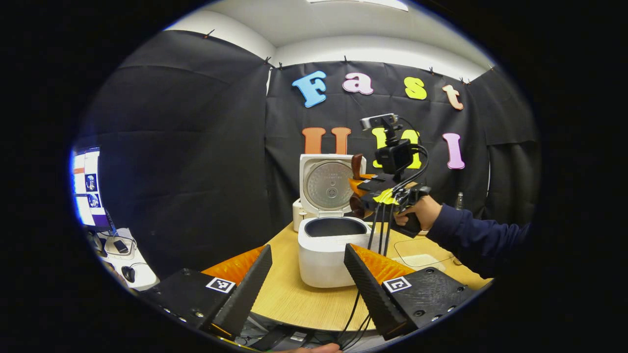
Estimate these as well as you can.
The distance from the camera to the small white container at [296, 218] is 67 cm.
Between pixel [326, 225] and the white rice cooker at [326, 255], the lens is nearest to the white rice cooker at [326, 255].
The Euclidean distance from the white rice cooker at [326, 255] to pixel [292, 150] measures 78 cm.
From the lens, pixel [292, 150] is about 95 cm away.
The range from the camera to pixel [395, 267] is 9 cm.
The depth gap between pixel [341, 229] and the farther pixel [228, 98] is 17 cm.
